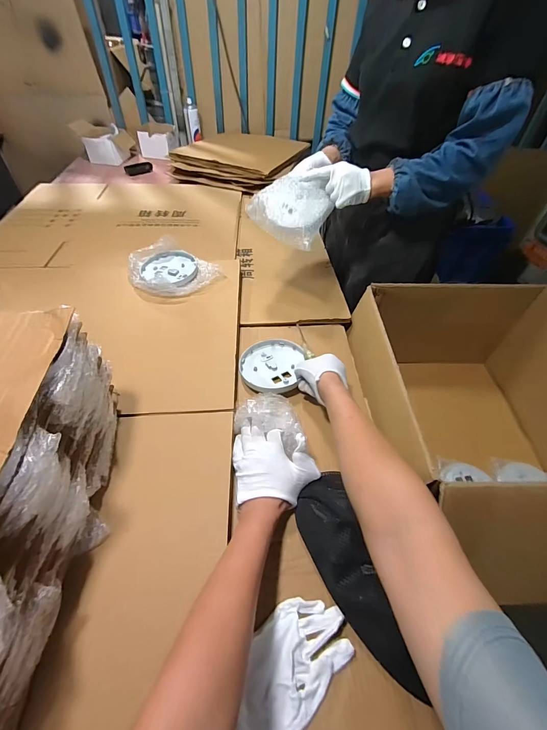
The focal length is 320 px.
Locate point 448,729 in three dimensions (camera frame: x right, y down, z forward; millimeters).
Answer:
(110, 229, 200)

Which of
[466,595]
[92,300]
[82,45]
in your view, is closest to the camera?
[466,595]

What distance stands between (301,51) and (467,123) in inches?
42.58

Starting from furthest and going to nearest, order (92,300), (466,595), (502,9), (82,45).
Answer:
(82,45) → (92,300) → (502,9) → (466,595)

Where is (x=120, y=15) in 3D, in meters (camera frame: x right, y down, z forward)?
(-0.564, -1.290, 1.173)

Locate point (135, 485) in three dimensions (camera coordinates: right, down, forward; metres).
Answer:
(-0.209, 0.183, 0.484)

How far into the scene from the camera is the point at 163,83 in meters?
1.305

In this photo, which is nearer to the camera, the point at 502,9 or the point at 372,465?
the point at 372,465

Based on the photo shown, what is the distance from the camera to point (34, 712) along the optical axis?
0.330 meters

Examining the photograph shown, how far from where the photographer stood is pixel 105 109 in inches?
53.51

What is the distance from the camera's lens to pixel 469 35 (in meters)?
0.532

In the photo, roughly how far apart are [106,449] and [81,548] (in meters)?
0.129

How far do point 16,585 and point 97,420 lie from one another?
204 mm

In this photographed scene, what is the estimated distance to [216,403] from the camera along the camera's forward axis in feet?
1.916

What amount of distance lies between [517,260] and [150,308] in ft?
5.396

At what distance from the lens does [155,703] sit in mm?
231

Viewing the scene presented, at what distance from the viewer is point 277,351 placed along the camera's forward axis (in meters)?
0.669

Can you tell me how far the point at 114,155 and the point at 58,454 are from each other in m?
1.354

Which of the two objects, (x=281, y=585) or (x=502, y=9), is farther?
(x=502, y=9)

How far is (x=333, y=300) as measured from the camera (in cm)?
77.6

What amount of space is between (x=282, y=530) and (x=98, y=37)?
1777 mm

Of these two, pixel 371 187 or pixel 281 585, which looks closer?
pixel 281 585

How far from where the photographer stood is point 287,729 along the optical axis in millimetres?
331
